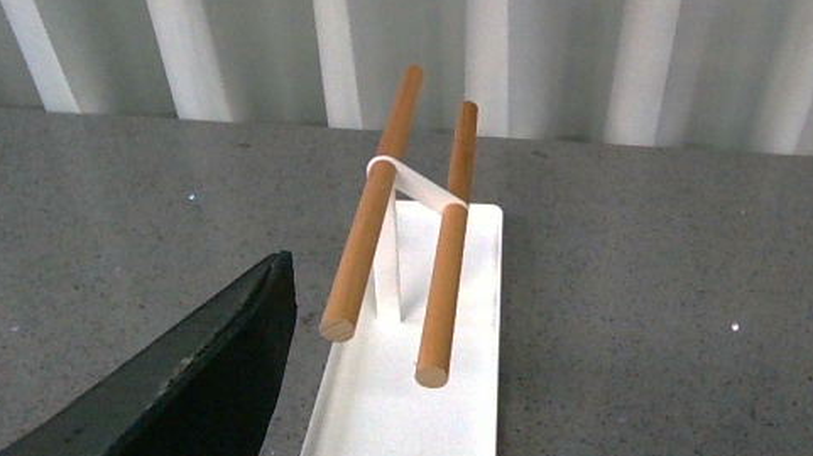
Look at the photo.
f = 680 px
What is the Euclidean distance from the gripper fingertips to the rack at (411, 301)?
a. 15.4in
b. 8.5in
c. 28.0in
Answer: a.
